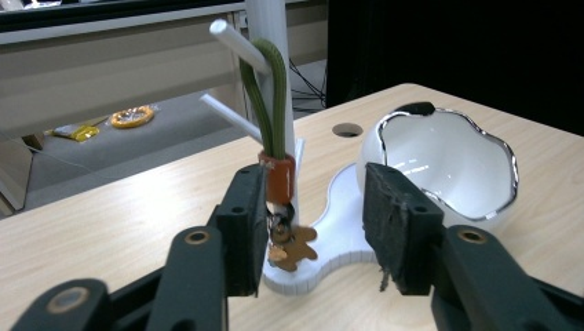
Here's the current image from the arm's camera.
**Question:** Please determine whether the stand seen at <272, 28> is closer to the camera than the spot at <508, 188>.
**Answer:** Yes

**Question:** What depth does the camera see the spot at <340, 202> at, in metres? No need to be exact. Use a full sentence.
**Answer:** The spot at <340, 202> is at a depth of 0.33 m.

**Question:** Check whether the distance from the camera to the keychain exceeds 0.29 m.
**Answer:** No

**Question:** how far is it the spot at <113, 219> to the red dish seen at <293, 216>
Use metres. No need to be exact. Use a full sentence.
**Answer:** The camera can't see the red dish from here.

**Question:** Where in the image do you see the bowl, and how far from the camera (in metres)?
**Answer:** <446, 166>, 0.31 m

